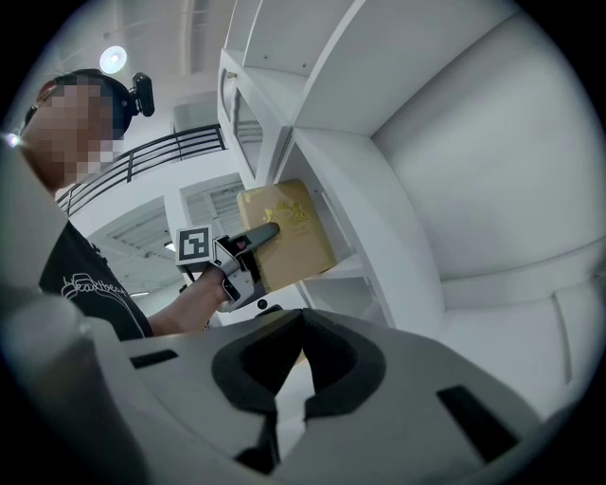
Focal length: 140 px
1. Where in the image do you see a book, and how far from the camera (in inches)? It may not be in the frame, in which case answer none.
(292, 231), 11.8 inches
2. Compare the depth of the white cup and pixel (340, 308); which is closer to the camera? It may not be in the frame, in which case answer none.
none
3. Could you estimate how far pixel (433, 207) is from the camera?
10.0 inches
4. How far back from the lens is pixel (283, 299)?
29.9 inches
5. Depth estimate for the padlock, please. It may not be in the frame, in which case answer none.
none
